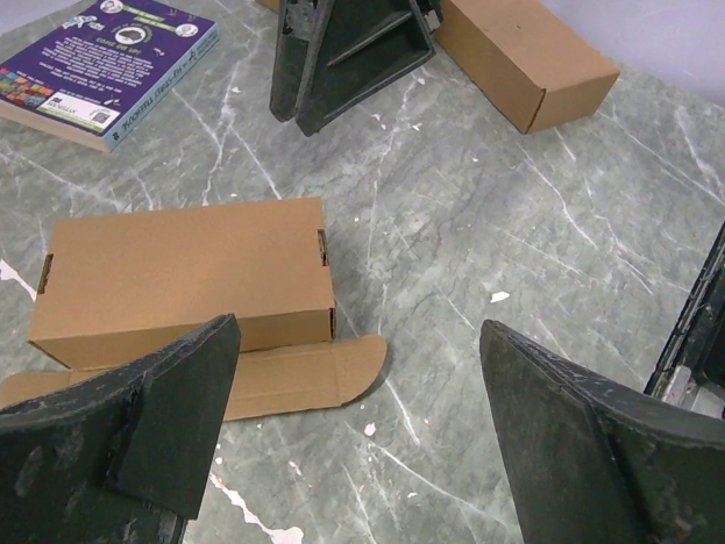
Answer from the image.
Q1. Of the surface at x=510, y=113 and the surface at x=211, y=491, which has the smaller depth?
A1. the surface at x=211, y=491

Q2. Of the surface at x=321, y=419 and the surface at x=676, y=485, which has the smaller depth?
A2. the surface at x=676, y=485

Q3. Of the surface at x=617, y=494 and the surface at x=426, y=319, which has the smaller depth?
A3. the surface at x=617, y=494

